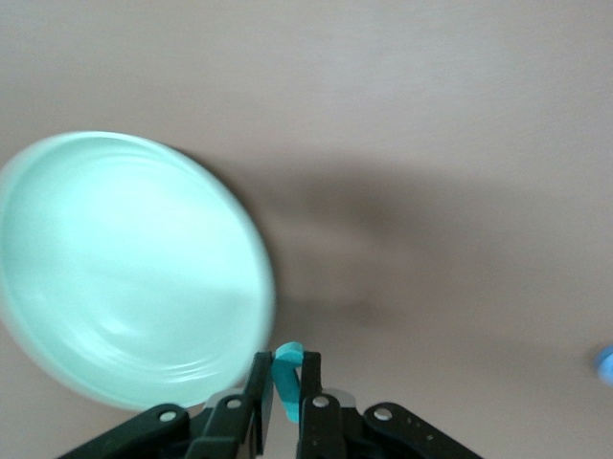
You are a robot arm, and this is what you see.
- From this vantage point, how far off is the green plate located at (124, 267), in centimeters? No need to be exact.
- 26 centimeters
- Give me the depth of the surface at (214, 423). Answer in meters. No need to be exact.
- 0.11 meters
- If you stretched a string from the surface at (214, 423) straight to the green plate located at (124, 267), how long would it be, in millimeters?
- 191 millimeters
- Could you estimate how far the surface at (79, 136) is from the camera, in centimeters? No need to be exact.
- 22 centimeters
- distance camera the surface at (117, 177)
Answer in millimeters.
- 243 millimeters
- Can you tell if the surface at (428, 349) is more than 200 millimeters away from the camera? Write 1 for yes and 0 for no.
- 1
